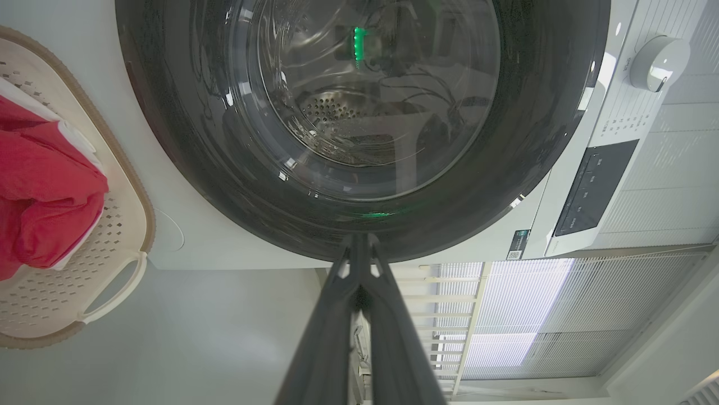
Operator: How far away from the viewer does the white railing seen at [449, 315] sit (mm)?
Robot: 1925 mm
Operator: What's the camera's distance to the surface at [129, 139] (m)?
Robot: 0.365 m
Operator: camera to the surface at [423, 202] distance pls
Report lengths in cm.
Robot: 37.7 cm
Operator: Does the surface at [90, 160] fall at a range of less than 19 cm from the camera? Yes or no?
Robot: No
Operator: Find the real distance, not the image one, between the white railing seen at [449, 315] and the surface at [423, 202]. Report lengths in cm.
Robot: 179.1 cm
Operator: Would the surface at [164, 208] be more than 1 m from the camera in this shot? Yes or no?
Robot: No
